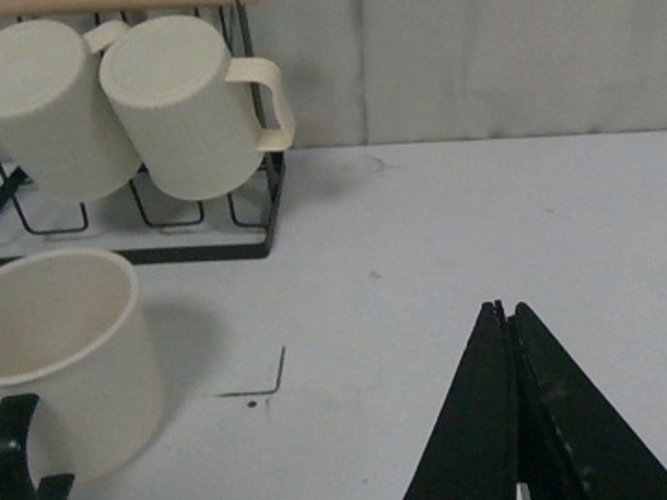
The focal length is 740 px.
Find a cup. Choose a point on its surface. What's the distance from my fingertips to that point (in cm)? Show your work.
Where the fingertips would meet: pixel (473, 317), depth ≈ 10.0 cm
Cup: pixel (78, 365), depth ≈ 33.0 cm
Forward = object depth - fingertip depth = 33.0 - 10.0 = 23.0 cm
Right of the fingertips ≈ -16.0 cm
Down from the fingertips ≈ 7.4 cm
Total distance = sqrt(forward^2 + right^2 + down^2) = sqrt(23.0^2 + (-16.0)^2 + 7.4^2) = 29.0 cm
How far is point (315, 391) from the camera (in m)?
0.427
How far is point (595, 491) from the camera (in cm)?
6.5
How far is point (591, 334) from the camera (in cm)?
46.3
